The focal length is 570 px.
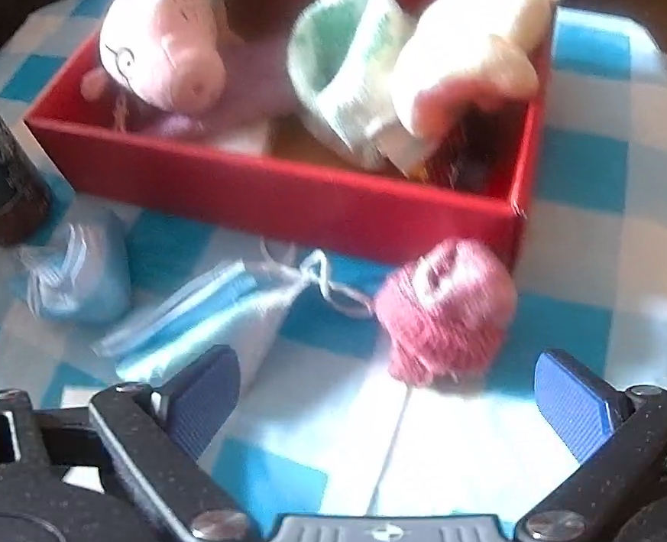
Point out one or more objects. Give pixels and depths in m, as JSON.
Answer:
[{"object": "pink yarn ball", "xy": [446, 309], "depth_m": 0.225}, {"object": "checked table", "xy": [610, 183], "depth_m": 0.289}]

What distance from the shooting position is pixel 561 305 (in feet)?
0.859

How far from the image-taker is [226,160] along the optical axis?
25.2cm

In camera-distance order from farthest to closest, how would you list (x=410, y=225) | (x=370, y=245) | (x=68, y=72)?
(x=68, y=72) → (x=370, y=245) → (x=410, y=225)

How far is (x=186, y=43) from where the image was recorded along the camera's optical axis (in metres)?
0.290

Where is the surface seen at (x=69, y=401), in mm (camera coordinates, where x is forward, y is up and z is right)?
(277, -72, -142)

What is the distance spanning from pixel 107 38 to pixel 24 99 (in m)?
0.157

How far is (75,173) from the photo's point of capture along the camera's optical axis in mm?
325

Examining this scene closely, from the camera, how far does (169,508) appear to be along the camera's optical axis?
6.4 cm

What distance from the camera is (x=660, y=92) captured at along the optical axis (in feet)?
1.030

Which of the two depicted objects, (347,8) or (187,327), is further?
(347,8)

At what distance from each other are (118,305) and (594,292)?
9.55 inches

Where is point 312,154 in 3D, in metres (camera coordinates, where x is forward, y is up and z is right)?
(0.325, 0.067, -0.013)

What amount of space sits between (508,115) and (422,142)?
0.047 meters

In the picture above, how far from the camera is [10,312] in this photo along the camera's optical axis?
309 mm

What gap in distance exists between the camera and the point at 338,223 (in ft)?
0.879

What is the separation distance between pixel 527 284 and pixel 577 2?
27.19 inches

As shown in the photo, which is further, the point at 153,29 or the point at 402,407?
the point at 153,29
